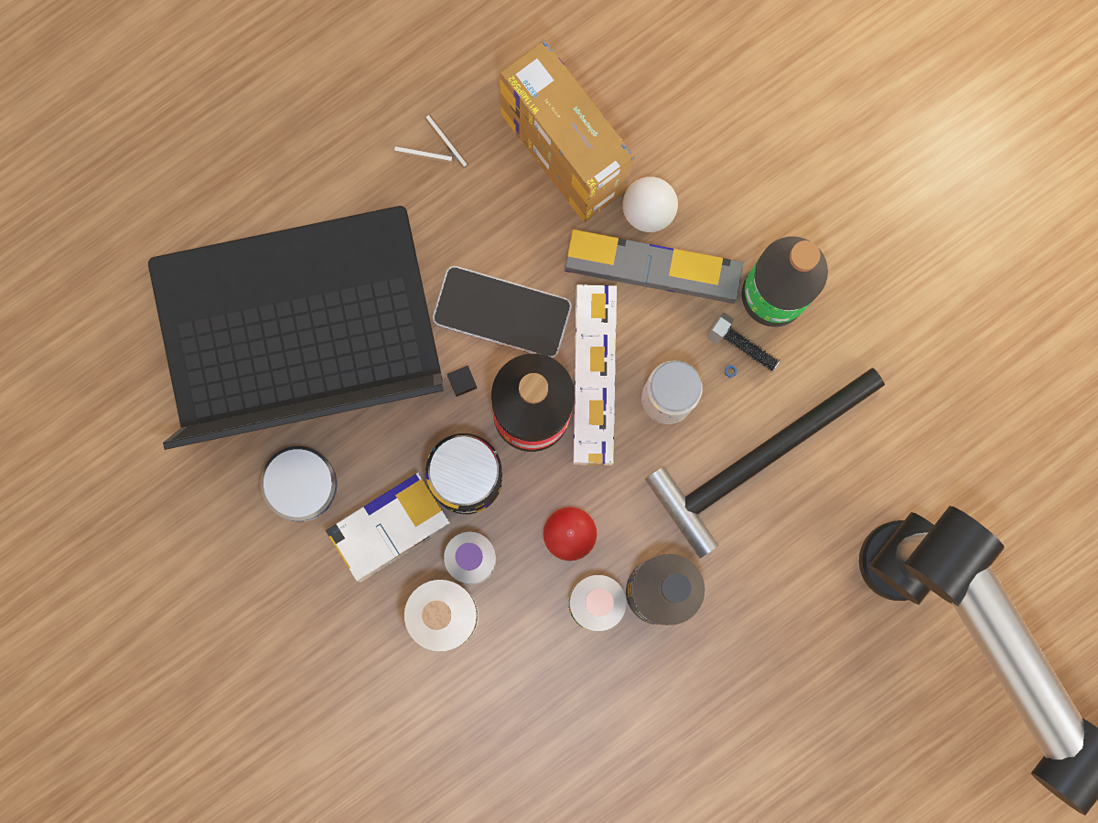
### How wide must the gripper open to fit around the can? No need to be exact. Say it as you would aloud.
Eight centimetres.

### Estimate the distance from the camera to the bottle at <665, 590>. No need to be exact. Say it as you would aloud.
Two hundred forty-five centimetres.

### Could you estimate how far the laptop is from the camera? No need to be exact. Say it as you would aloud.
Two hundred seventy-six centimetres.

